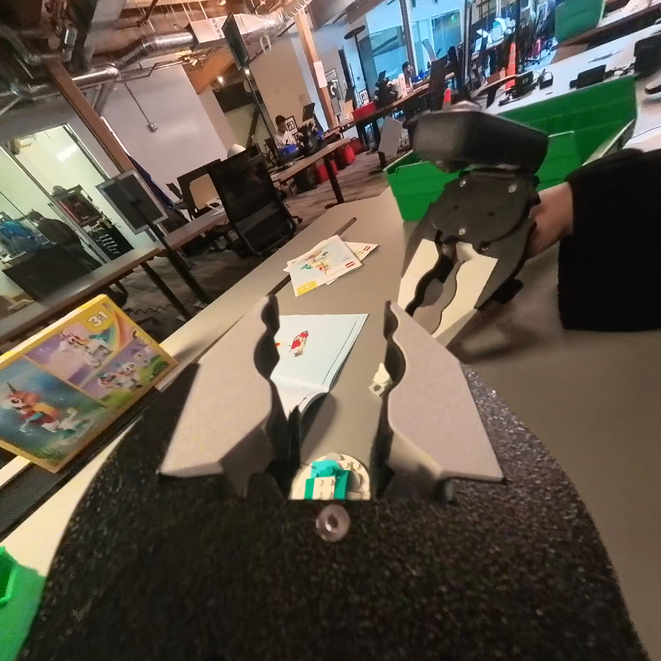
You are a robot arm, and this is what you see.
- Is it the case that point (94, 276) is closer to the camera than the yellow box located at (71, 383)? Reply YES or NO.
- NO.
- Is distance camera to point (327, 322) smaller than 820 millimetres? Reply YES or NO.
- YES.
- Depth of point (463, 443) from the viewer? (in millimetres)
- It's about 68 millimetres away.
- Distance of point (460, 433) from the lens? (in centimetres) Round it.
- 7 centimetres from the camera.
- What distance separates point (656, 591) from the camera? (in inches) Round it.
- Roughly 5 inches from the viewpoint.
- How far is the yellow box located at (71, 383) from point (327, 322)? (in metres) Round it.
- The distance is about 0.34 metres.
